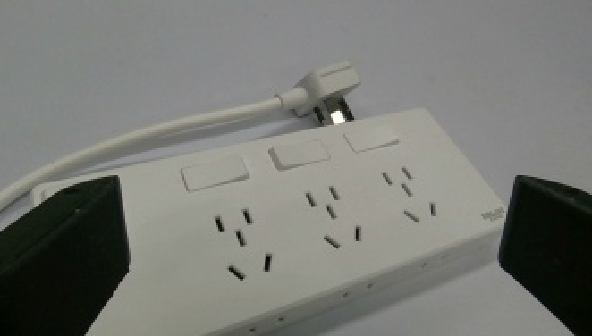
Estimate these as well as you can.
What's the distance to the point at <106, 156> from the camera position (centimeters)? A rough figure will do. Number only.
20
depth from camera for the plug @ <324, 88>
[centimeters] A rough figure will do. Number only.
22
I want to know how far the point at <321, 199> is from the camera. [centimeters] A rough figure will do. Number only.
18
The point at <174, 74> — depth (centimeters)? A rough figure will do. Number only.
25
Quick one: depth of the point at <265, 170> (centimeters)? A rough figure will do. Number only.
19
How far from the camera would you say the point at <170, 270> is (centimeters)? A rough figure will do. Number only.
15
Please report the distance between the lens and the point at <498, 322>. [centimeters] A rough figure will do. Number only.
18
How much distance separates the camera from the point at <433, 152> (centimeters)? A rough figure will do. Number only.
21
